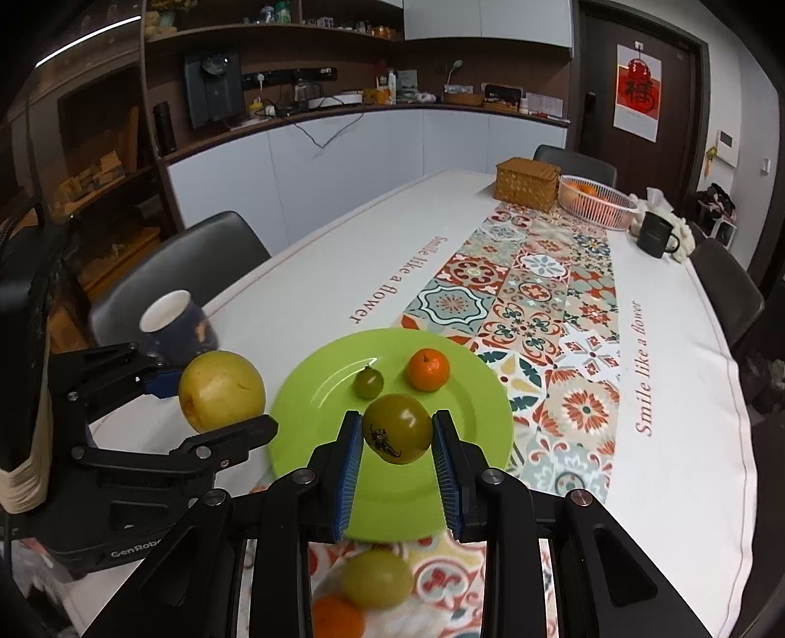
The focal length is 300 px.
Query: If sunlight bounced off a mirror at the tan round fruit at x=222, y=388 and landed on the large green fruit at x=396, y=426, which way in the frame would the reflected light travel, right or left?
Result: right
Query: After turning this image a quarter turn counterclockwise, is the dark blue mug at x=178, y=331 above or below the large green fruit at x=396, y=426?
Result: below
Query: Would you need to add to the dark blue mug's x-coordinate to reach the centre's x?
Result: yes
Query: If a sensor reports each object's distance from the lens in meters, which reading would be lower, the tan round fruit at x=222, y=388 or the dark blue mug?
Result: the tan round fruit
